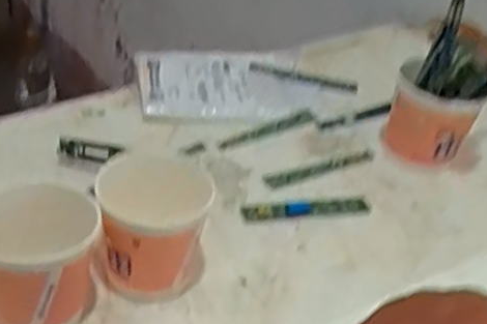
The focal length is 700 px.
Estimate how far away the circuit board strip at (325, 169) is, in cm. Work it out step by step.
Endpoints: (264, 184), (374, 155)
Actual span ≈ 8.9 cm
Span in pixels = √((374 − 264)² + (184 − 155)²) = 114 px
Depth = focal length × actual span ÷ span in pixels = 700 × 8.9 ÷ 114 = 54.6 cm
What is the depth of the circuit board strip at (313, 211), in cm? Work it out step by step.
Endpoints: (241, 214), (368, 204)
Actual span ≈ 9.3 cm
Span in pixels = √((368 − 241)² + (214 − 204)²) = 127 px
Depth = focal length × actual span ÷ span in pixels = 700 × 9.3 ÷ 127 = 51.3 cm
